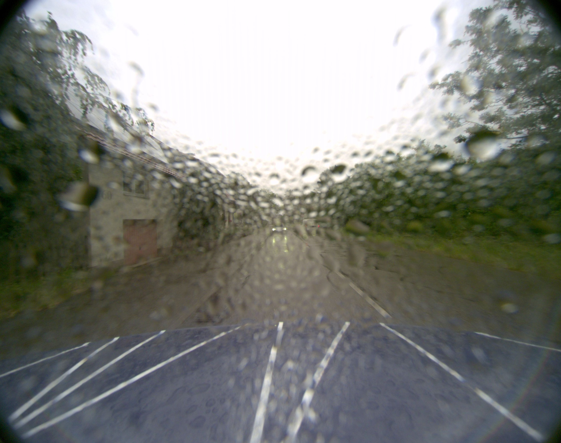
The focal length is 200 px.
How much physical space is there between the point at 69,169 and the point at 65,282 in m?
2.66

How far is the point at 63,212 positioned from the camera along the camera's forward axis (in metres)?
5.00

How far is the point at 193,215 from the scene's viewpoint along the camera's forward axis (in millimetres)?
10448

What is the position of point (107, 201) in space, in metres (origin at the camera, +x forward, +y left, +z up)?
(6.72, 5.94, 0.77)

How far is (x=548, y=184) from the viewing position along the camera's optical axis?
6.77 m

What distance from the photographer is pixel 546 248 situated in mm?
6546

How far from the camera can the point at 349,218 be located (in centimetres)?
2187

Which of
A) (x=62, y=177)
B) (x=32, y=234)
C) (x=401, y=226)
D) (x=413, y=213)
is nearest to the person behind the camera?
(x=62, y=177)

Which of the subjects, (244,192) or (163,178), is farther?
(244,192)

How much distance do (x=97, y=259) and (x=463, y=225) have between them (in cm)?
1494

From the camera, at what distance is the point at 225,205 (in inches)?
840

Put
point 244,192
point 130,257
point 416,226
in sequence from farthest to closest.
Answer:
point 244,192
point 416,226
point 130,257

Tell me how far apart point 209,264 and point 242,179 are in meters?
46.1

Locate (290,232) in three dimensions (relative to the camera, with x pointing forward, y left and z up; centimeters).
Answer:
(2787, -127, -124)

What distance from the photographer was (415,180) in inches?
487

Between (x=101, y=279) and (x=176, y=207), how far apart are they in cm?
561

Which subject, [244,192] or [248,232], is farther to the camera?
[244,192]

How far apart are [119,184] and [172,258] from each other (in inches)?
168

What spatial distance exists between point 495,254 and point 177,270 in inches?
425

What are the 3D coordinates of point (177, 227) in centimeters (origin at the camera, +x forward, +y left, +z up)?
(1129, 594, -24)

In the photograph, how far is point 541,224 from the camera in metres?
7.10

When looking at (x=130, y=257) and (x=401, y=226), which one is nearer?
(x=130, y=257)

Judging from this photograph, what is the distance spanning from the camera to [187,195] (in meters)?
10.2
